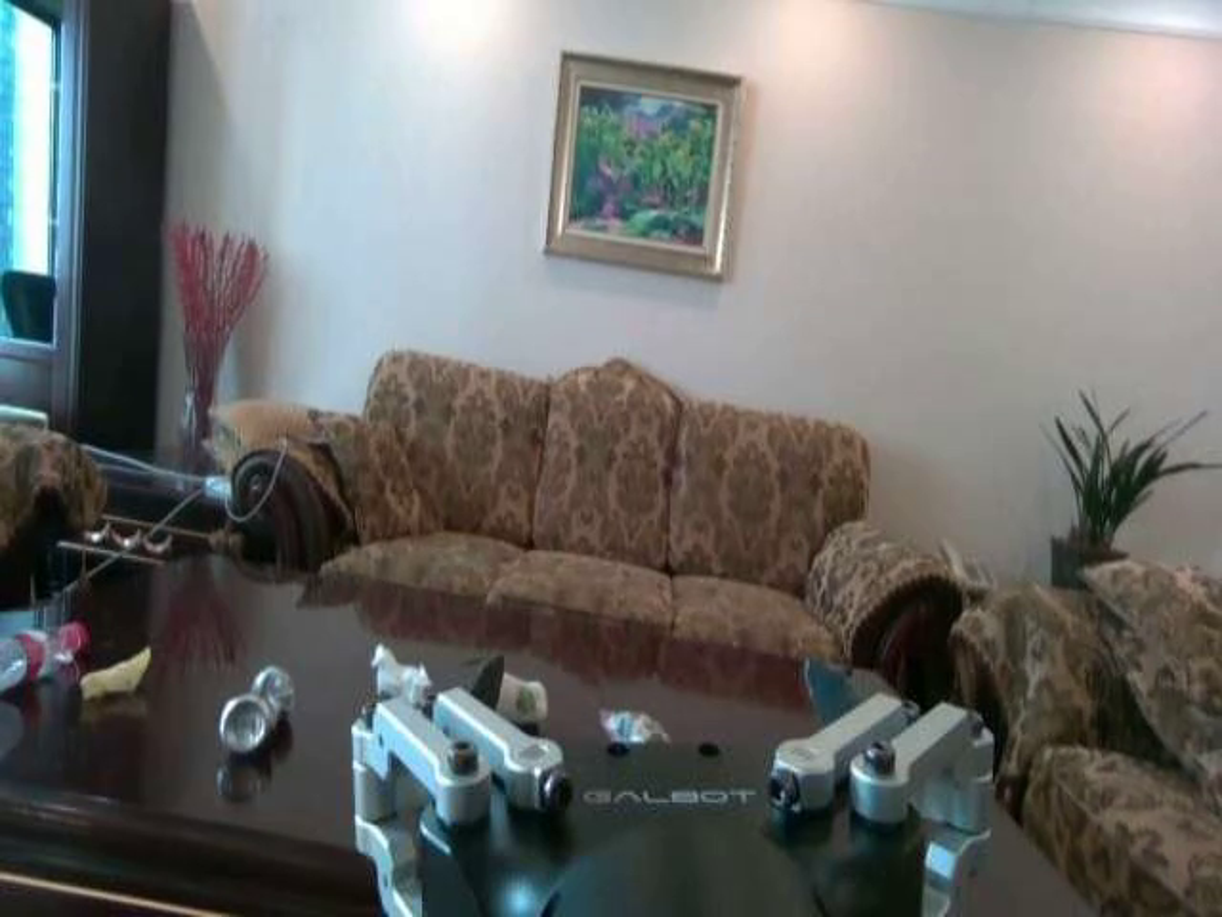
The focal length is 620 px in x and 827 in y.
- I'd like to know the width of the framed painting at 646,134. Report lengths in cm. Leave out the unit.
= 77.8
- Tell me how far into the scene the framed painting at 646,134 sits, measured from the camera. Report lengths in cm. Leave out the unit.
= 271.4
